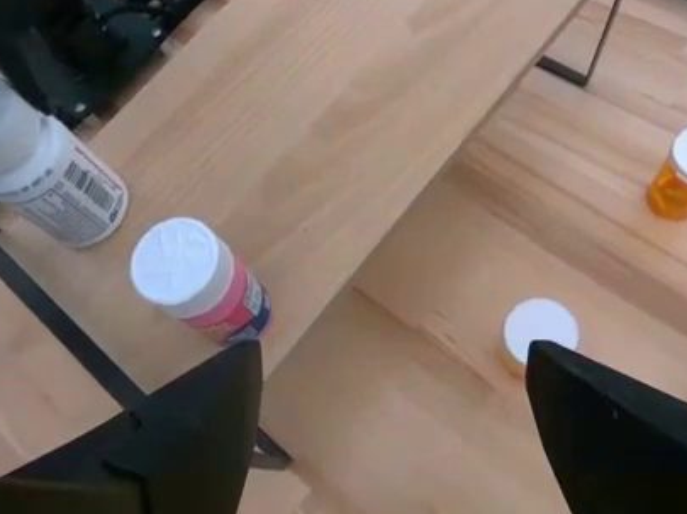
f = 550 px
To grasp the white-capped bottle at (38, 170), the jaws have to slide left.
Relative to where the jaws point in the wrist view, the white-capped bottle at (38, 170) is 0.8 cm up.
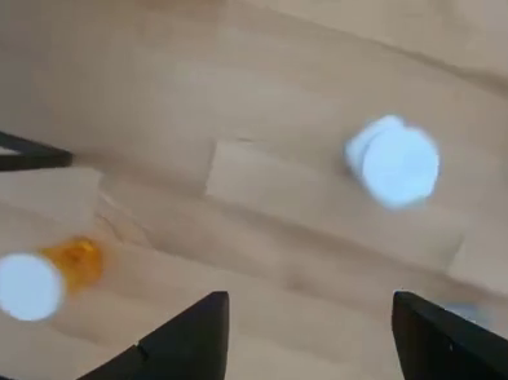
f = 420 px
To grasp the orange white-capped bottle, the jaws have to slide left.
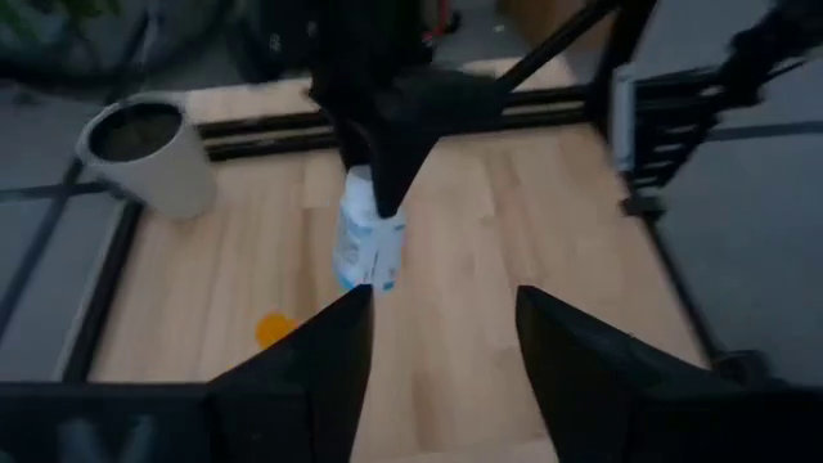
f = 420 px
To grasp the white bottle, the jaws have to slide left.
